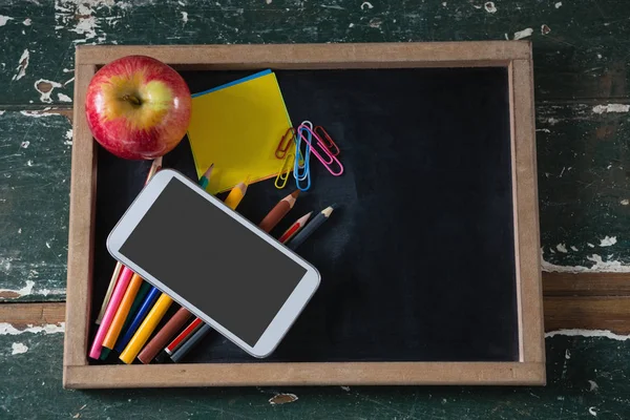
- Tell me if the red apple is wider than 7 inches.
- nope
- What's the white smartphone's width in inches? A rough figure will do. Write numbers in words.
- three inches
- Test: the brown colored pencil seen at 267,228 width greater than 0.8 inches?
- nope
